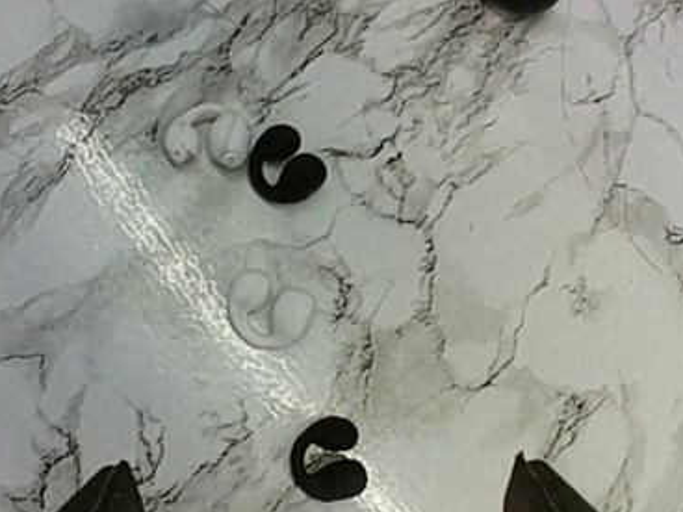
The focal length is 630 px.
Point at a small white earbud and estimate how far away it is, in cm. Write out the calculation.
Position in the image: (229, 134)
Edges: (164, 136), (249, 136)
Size in the image = 249 - 164 = 85 px
Actual size ~ 2.8 cm
Distance = focal length * actual size / size in the image = 630 * 2.8 / 85 = 20.8 cm
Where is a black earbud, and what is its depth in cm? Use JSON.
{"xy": [340, 477], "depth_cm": 17.7}
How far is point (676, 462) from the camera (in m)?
0.208
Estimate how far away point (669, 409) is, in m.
0.214
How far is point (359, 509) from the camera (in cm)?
18.2
